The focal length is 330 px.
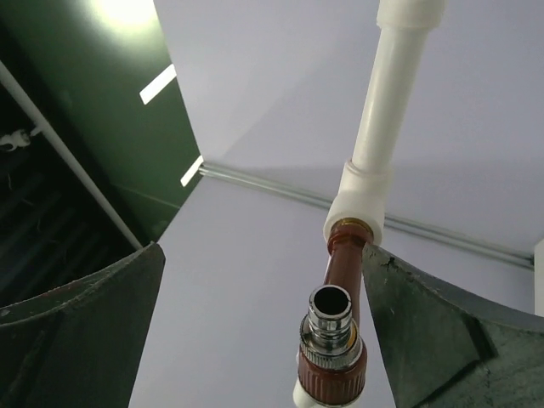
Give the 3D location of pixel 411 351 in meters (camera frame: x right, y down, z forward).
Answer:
(0.042, 0.044, 0.100)

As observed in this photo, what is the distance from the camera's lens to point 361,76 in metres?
0.642

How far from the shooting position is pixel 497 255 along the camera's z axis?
83.9 cm

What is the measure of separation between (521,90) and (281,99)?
0.451m

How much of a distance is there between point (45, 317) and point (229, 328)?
78.8cm

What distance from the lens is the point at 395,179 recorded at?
81.2 centimetres

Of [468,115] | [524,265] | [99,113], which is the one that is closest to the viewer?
[468,115]

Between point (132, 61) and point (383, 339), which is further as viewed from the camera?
point (132, 61)

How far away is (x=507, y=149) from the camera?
0.630 meters

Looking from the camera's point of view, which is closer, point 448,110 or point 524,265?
point 448,110

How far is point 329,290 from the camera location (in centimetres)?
12.5

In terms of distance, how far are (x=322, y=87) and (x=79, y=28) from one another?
104.3 cm

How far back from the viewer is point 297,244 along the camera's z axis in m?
0.925

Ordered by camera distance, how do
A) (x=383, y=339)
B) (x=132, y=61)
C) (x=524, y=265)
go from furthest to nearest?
(x=132, y=61) → (x=524, y=265) → (x=383, y=339)

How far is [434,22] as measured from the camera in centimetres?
17.3

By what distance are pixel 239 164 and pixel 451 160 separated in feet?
1.920

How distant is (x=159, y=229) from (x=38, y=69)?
114.6 cm

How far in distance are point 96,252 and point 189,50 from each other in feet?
6.558

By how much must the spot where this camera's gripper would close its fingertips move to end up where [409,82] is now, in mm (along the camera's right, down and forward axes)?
(83, -92, 43)

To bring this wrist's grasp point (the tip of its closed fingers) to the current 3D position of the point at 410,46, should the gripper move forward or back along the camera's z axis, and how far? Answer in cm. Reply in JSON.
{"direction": "forward", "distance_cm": 3.0}

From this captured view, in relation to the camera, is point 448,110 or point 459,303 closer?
point 459,303

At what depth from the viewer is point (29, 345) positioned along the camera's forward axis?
0.211 feet

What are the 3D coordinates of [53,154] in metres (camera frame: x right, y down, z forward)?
(-1.201, -0.289, 1.815)

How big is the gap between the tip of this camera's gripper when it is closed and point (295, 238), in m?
0.793

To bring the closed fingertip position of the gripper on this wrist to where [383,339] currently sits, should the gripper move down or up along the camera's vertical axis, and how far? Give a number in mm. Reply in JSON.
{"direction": "down", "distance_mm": 29}

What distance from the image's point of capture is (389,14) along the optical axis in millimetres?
175

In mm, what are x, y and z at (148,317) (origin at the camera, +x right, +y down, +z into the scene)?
(-48, 43, 129)
